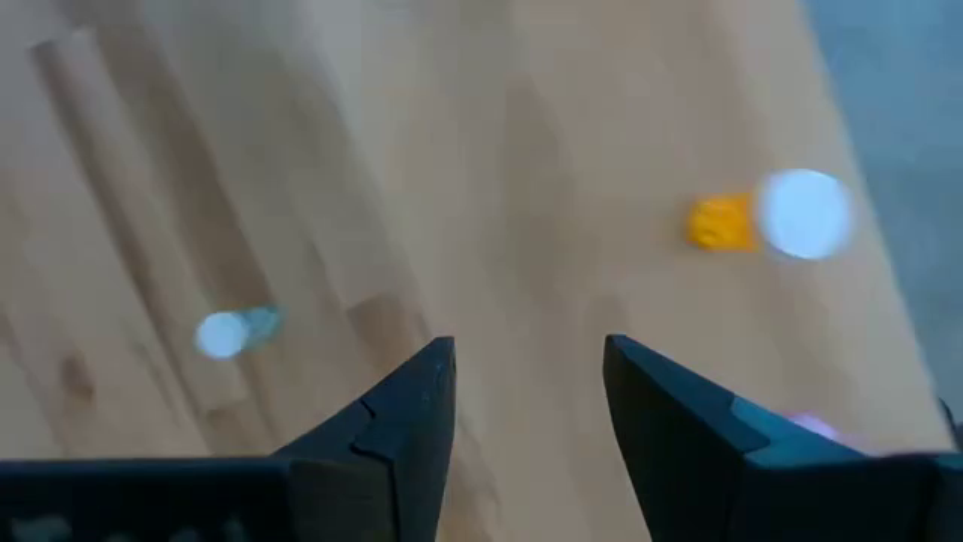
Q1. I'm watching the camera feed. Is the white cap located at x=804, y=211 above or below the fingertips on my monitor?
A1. above

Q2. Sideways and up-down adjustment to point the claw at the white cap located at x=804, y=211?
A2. 0.083 m right, 0.022 m up

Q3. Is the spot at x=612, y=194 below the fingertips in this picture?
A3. nope

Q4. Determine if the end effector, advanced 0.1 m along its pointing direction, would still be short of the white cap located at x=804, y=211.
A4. nope

